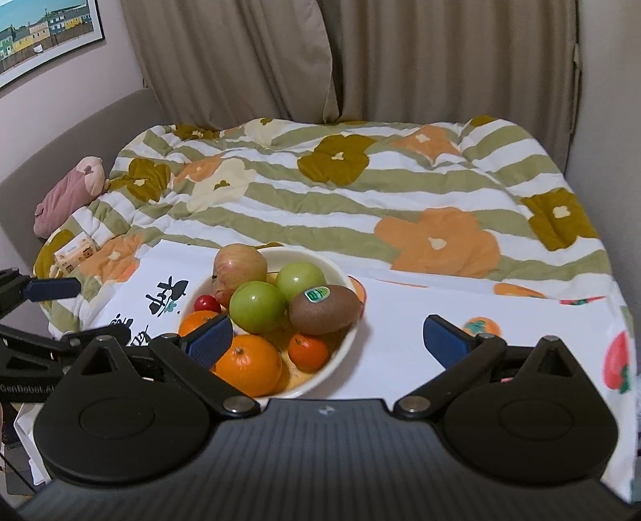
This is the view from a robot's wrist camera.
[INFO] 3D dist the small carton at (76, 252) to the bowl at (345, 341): 96.3 cm
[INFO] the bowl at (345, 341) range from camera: 26.3 cm
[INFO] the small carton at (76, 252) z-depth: 73.3 cm
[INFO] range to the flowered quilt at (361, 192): 82.3 cm
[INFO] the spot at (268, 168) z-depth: 97.8 cm
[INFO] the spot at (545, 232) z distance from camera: 58.5 cm
